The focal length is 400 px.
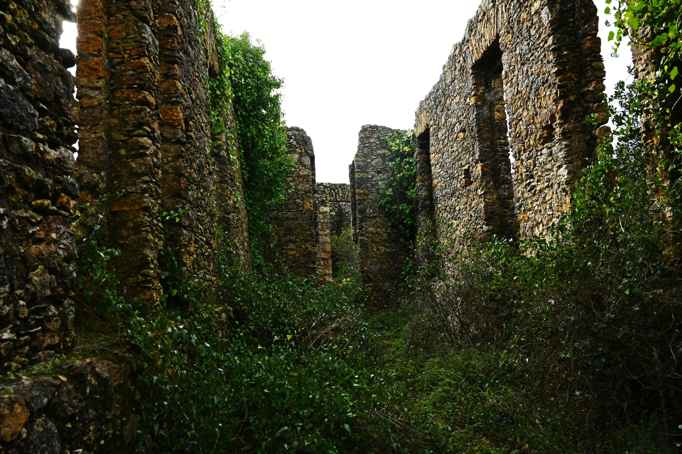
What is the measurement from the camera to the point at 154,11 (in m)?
3.56

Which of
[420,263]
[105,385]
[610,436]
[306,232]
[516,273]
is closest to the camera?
[105,385]

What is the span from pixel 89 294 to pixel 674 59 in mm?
3875

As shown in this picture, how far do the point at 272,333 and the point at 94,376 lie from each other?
2995mm

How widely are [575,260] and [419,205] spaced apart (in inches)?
233

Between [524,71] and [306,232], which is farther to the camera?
[306,232]

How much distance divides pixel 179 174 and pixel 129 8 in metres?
1.31

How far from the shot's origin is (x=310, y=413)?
8.59 ft

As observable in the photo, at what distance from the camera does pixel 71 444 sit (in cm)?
153

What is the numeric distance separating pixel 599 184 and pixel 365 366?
2868mm

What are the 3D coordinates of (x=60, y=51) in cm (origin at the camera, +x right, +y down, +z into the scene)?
(-132, -83, 189)

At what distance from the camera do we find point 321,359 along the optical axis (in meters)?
3.56

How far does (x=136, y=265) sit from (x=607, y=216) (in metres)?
3.35

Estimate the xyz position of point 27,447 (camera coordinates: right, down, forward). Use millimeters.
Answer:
(-1015, 713, 1301)

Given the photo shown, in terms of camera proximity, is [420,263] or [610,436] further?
[420,263]

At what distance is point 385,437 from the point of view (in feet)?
8.91

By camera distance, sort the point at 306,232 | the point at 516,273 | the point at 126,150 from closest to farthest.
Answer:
the point at 126,150 → the point at 516,273 → the point at 306,232

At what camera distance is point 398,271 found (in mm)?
9422

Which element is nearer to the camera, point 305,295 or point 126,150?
point 126,150

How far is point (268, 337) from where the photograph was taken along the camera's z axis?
468 cm

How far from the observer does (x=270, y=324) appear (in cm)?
473

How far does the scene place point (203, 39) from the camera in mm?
5008

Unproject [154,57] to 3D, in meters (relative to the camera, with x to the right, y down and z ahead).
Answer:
(-1.51, -1.38, 3.26)
